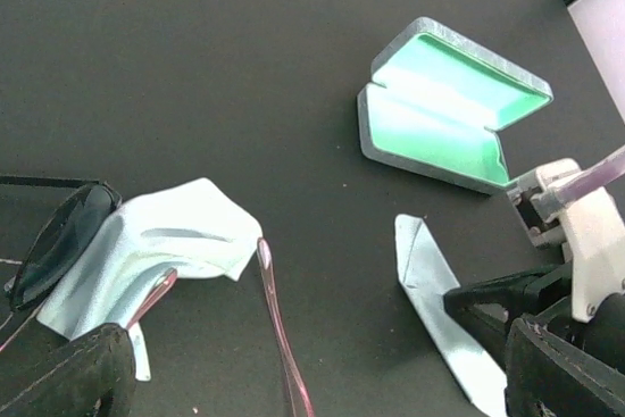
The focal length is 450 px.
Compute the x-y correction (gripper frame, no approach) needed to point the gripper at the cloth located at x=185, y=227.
Left 77 millimetres and down 52 millimetres

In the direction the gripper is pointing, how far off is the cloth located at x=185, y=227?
142 millimetres

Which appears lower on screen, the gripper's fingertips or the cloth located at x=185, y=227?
The gripper's fingertips

